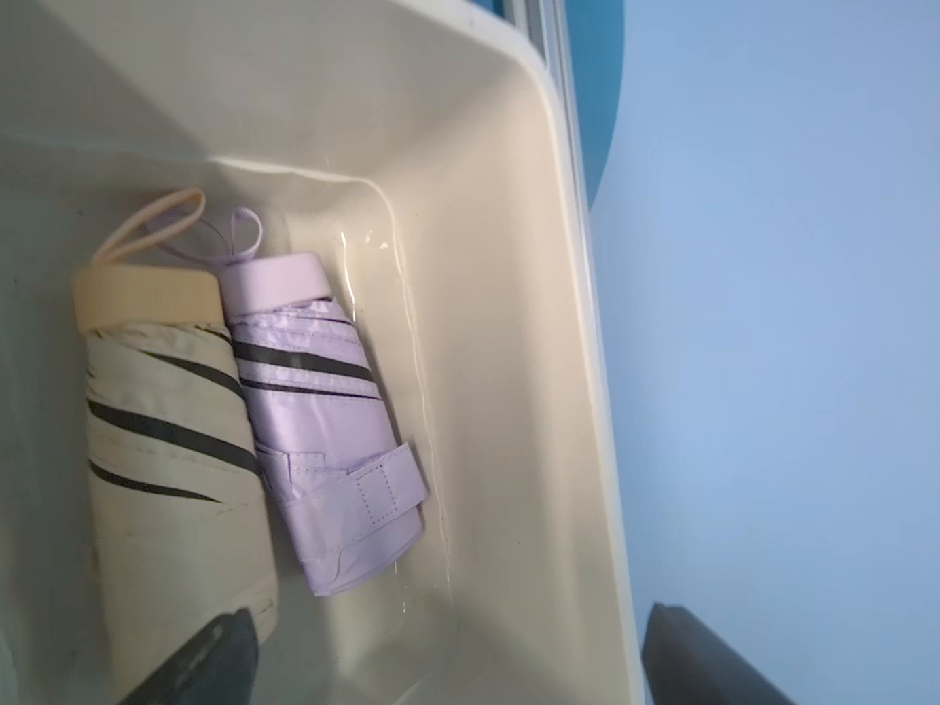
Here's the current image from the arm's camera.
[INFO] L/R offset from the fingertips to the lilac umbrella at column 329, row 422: 5 centimetres to the left.
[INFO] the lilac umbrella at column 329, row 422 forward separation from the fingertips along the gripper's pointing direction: 11 centimetres.
